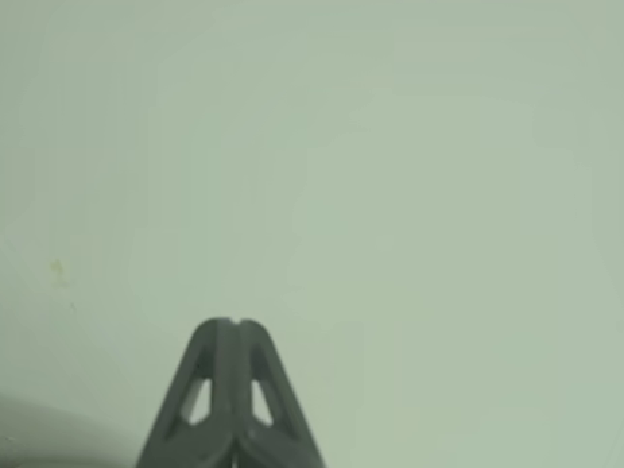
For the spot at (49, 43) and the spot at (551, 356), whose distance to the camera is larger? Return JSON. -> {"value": "spot at (551, 356)"}
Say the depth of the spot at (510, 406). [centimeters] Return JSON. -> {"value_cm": 71.7}
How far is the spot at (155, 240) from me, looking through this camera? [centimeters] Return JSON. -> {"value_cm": 66.7}
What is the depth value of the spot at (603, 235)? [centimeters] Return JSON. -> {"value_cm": 62.9}
